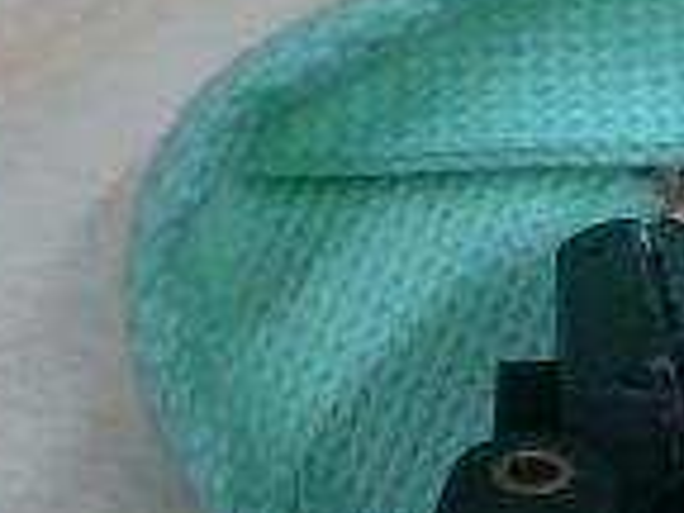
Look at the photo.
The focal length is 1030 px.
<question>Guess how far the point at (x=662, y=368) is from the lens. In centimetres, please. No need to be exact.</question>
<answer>Approx. 8 cm</answer>
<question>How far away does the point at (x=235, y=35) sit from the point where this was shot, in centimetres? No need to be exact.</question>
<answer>Approx. 12 cm</answer>
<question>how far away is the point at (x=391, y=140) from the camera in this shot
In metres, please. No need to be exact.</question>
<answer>Approx. 0.10 m</answer>
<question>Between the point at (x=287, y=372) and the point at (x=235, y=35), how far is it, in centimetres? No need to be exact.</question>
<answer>Approx. 5 cm</answer>
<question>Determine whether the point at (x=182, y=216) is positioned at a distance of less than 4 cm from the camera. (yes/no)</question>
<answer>No</answer>
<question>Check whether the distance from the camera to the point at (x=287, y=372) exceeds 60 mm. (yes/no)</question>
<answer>Yes</answer>
